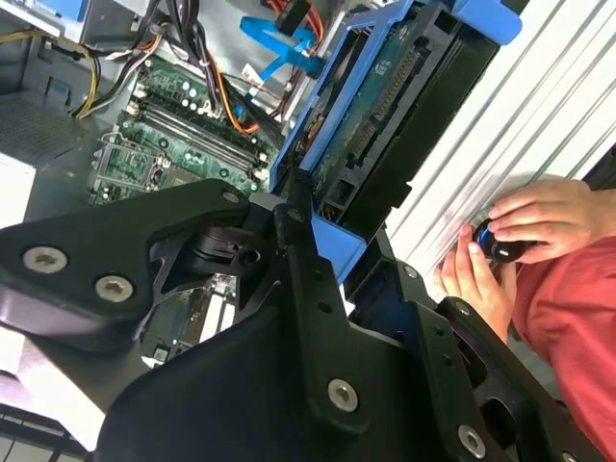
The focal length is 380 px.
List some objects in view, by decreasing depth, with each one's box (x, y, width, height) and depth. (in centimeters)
green motherboard: [90, 57, 187, 148], 42.7 cm
blue flat cable: [240, 16, 83, 58], 25.7 cm

